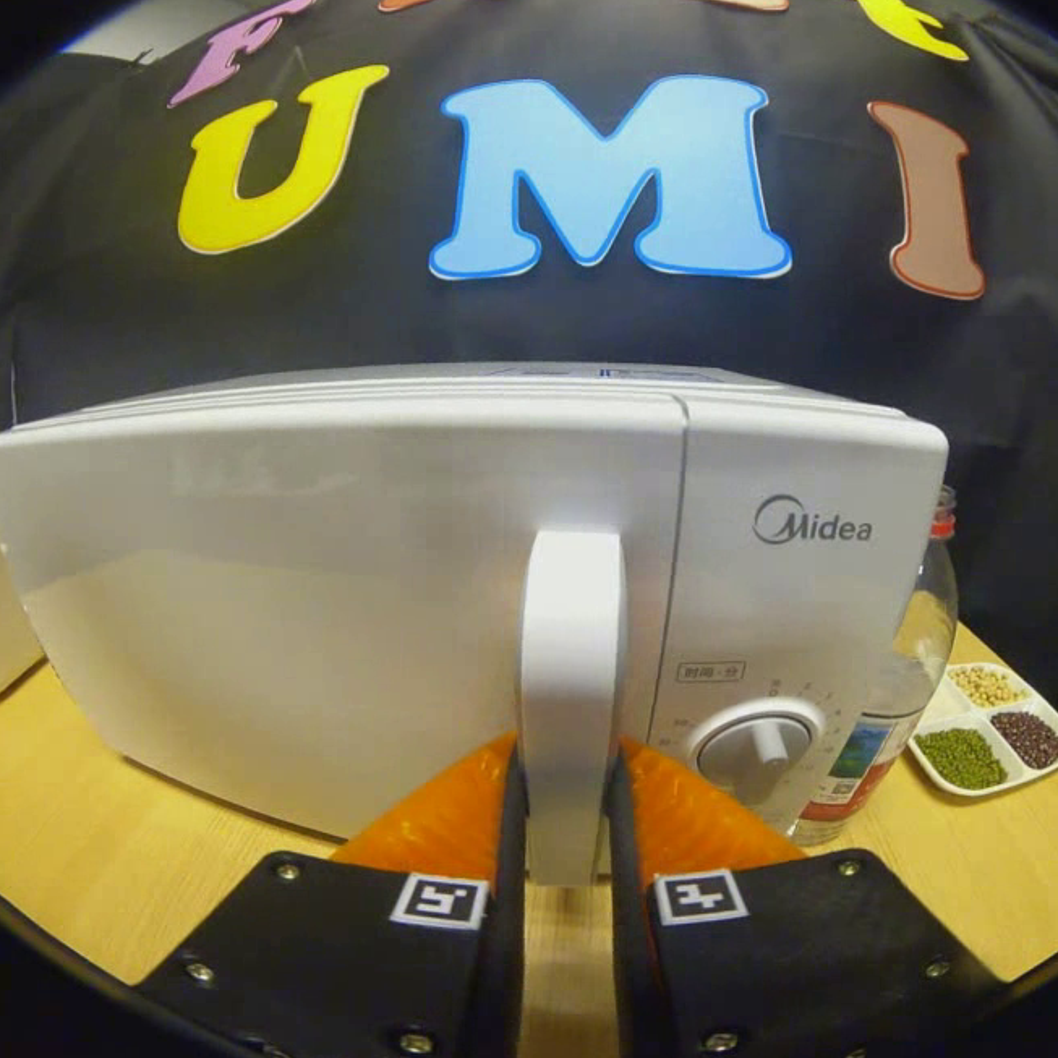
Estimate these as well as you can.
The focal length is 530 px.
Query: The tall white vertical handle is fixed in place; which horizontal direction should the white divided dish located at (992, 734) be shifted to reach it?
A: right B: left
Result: B
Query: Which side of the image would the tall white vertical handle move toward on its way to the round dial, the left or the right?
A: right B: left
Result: A
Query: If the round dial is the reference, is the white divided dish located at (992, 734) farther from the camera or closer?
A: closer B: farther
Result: B
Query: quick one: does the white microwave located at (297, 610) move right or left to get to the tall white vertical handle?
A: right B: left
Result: A
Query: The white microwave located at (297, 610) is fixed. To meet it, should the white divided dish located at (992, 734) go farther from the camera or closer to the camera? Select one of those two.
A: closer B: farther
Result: A
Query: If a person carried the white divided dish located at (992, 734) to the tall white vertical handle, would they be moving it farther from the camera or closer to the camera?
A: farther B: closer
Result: B
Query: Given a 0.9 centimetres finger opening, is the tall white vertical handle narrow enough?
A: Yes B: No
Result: B
